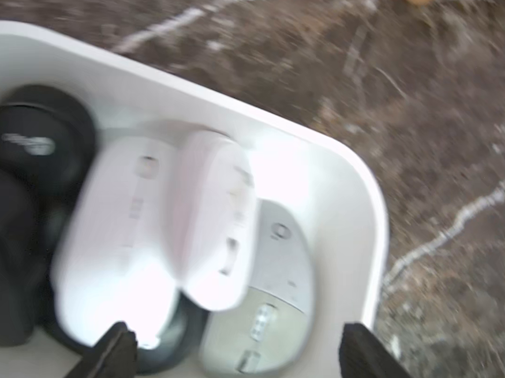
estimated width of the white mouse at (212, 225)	0.048 m
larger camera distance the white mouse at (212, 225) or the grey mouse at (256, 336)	the grey mouse
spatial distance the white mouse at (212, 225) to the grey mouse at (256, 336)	0.083 m
